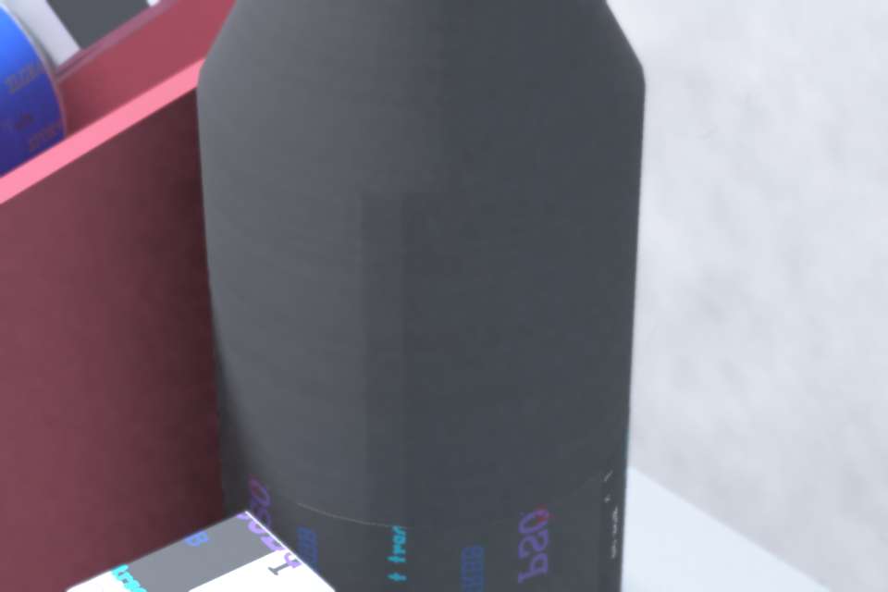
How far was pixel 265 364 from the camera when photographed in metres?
0.477

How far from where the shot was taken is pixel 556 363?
1.549 ft

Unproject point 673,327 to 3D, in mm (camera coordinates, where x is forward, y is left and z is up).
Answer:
(1123, -106, -15)

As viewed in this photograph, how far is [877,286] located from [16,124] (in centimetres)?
54.1

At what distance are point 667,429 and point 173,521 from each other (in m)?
0.632

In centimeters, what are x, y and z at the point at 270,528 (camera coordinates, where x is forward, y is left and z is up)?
(50.0, 3.6, -4.8)

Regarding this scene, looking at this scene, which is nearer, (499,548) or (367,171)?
(367,171)

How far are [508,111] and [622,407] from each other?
0.284 feet

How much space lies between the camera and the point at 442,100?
440 millimetres

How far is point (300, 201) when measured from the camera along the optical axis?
44.9 centimetres

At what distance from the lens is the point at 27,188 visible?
18.40 inches

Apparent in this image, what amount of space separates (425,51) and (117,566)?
0.511ft

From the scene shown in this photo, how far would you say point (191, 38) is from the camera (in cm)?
71.1

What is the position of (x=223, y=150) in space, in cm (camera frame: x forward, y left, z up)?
(46.0, 4.2, 2.8)

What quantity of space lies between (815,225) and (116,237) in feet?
1.895

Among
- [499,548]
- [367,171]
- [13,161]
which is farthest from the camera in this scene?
[13,161]

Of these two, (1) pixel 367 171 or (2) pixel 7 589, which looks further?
(2) pixel 7 589

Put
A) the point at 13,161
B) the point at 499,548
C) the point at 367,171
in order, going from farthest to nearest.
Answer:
the point at 13,161
the point at 499,548
the point at 367,171

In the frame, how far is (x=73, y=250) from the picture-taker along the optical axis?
485 millimetres

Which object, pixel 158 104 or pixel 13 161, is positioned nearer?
pixel 158 104

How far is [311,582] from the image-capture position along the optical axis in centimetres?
41.6

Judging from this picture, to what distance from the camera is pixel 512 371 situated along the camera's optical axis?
0.467 m

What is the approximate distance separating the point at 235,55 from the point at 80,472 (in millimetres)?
104
